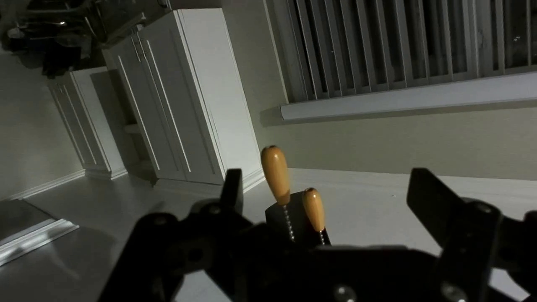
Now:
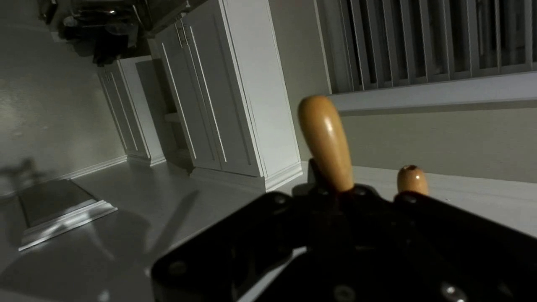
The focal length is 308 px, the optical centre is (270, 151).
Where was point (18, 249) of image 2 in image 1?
out of view
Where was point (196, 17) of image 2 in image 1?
[154, 32]
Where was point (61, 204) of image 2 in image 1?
[16, 226]
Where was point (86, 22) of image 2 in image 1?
[34, 34]
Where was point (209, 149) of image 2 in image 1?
[172, 160]
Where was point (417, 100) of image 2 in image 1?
[363, 108]
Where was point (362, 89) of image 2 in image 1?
[315, 98]
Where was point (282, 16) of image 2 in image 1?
[238, 30]
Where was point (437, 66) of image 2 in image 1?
[379, 78]
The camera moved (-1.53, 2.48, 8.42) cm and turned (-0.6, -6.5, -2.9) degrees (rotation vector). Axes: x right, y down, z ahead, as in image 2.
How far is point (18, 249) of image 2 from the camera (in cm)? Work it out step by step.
Same point in image 1: out of view, so can't triangulate
Depth by eye ≈ 174.1 cm
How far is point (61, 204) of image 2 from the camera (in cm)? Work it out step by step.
Same point in image 1: (16, 226)
Lens distortion: small
Corrected for the turn = (16, 226) rotated by (0.6, 6.5, 2.9) degrees = (67, 206)
Disparity in x = 67 − 61 = 6 px, too small to triangulate
Depth by eye ≈ 220.3 cm
